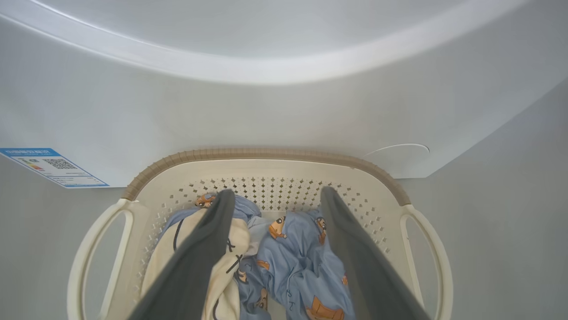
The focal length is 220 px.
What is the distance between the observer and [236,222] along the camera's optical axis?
277 mm

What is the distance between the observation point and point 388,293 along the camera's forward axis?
0.060 metres

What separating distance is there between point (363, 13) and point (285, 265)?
10.34 inches

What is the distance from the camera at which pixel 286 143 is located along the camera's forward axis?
24.5cm

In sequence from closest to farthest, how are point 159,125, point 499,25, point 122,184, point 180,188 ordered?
point 499,25
point 159,125
point 180,188
point 122,184

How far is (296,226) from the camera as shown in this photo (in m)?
0.286

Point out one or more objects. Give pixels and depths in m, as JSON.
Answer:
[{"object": "basket", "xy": [266, 155], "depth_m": 0.244}, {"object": "blue label", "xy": [53, 166], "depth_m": 0.250}]

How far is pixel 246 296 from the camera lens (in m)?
0.231

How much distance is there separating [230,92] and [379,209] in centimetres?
20.0

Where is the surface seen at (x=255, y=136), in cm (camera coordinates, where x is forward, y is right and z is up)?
(22.8, -2.9, 1.7)

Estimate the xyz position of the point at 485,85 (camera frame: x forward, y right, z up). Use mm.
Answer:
(183, 175, 59)

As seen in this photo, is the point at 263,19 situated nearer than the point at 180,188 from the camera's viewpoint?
Yes

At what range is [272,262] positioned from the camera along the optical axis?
0.270 metres

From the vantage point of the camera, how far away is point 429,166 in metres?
0.323

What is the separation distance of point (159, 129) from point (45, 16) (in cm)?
10.6

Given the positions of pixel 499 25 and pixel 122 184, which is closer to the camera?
pixel 499 25

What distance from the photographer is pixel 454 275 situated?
0.309 meters

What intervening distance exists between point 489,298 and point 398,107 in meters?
0.326
